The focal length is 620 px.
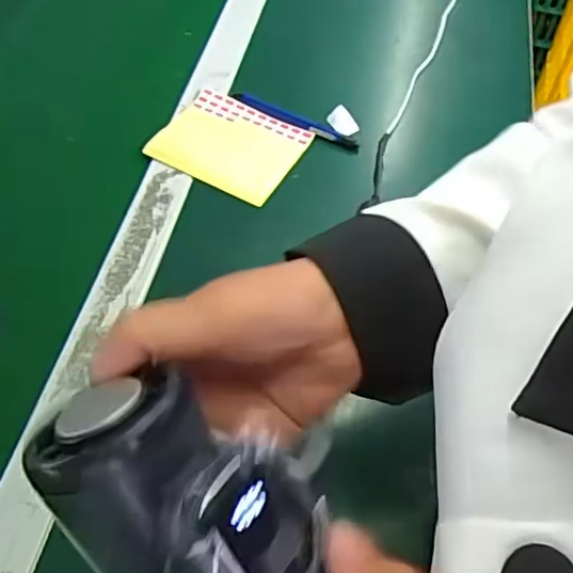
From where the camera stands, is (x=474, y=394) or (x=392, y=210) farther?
(x=392, y=210)

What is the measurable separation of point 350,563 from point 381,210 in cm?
16.1

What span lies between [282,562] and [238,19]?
1.955 feet

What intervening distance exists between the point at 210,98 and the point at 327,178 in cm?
14.3

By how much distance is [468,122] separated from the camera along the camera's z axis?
2.311ft

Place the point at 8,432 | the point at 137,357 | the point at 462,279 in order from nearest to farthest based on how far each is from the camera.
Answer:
the point at 137,357, the point at 462,279, the point at 8,432

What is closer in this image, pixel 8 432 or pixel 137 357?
pixel 137 357

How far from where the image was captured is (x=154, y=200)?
0.52 metres

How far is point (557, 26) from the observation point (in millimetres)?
934

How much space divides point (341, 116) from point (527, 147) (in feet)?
0.98

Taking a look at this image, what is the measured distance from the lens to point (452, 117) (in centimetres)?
69.9

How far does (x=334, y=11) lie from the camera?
2.168ft

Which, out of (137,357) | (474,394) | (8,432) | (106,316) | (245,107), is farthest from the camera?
(8,432)

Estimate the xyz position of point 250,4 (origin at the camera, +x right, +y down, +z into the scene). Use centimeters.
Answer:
(-4.0, -30.9, 66.4)

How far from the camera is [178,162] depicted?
1.775 feet

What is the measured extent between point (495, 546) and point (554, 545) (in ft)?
0.05

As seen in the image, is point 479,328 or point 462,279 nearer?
point 479,328

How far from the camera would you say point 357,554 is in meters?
0.19

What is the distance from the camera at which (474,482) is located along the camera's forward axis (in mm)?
168

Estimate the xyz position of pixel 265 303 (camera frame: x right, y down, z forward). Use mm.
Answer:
(-8, 7, 248)

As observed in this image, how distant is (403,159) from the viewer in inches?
28.56

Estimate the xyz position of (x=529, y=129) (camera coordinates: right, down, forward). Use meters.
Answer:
(0.124, -0.080, 0.302)
